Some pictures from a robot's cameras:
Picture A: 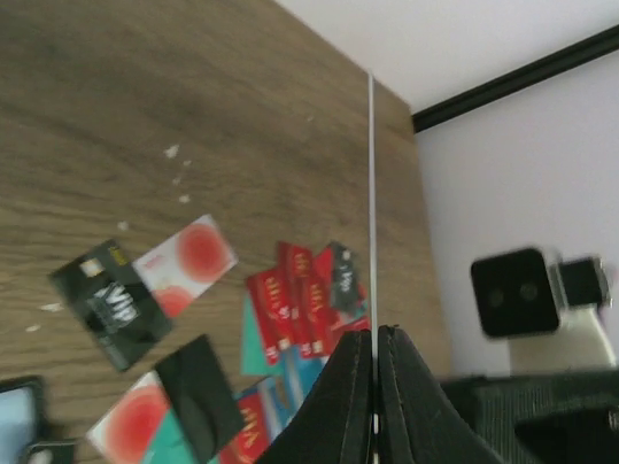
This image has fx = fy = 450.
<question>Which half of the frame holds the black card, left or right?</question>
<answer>left</answer>
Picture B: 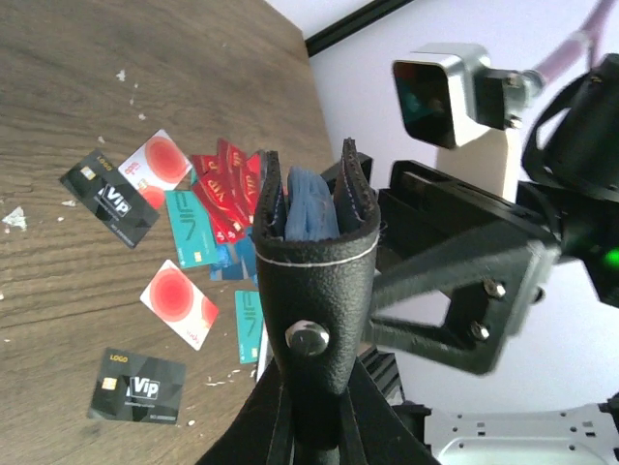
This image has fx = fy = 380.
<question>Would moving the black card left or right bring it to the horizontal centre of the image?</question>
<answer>right</answer>
